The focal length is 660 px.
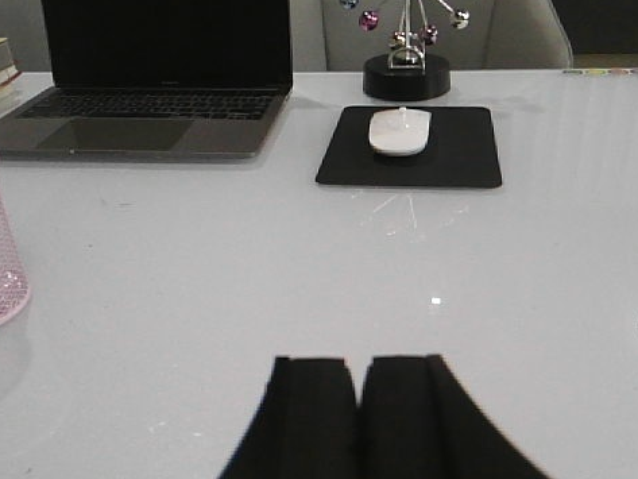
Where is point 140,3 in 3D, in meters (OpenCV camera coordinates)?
(-0.210, -0.280, 0.797)

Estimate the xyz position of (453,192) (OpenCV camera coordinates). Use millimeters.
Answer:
(115, -40, 560)

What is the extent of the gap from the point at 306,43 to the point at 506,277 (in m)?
0.673

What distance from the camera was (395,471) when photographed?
0.289 ft

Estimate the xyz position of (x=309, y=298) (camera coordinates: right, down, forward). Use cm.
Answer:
(-0.6, 3.9, 43.4)

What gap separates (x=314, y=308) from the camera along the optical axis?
425 millimetres

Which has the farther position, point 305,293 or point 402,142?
point 402,142

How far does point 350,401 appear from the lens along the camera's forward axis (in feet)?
0.339

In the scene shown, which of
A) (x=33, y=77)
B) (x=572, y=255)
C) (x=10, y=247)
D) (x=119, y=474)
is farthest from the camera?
(x=33, y=77)

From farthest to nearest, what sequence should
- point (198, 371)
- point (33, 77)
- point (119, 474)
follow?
point (33, 77) > point (198, 371) > point (119, 474)

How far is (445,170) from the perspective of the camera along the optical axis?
1.945 feet

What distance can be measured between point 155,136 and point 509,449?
0.633 metres

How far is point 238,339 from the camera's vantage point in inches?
15.86

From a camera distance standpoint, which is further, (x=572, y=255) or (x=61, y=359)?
(x=572, y=255)

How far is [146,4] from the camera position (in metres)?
0.797

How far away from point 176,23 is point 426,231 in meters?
0.464

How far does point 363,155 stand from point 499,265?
21.5 centimetres

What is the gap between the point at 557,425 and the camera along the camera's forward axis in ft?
1.080

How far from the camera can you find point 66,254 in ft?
1.646

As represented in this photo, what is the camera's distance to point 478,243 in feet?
1.585

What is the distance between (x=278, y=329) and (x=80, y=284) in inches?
5.99

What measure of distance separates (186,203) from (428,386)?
0.478 meters

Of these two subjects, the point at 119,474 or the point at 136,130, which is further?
the point at 136,130
